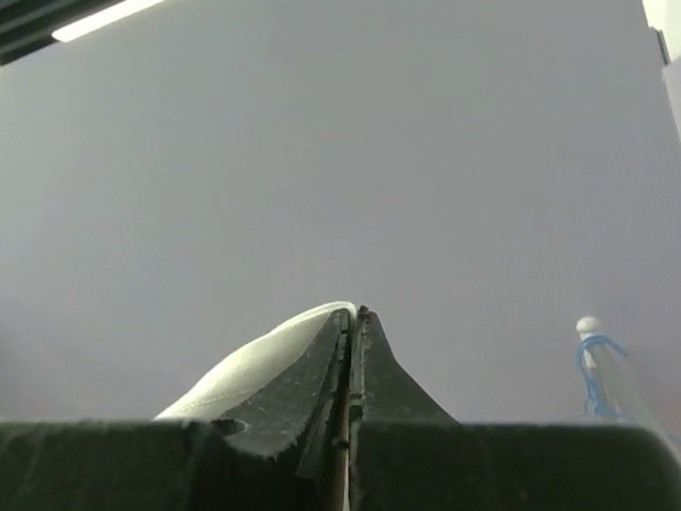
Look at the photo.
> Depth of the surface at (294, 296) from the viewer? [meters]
About 0.854 meters from the camera.
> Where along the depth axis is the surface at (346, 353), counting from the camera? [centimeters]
Estimated at 11.3 centimeters.
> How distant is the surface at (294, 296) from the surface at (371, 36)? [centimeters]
About 39.0 centimeters apart.
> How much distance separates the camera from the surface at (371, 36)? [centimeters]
Roughly 77.5 centimeters from the viewpoint.
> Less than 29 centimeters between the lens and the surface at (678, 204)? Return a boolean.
false
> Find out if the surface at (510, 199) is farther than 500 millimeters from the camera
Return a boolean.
true
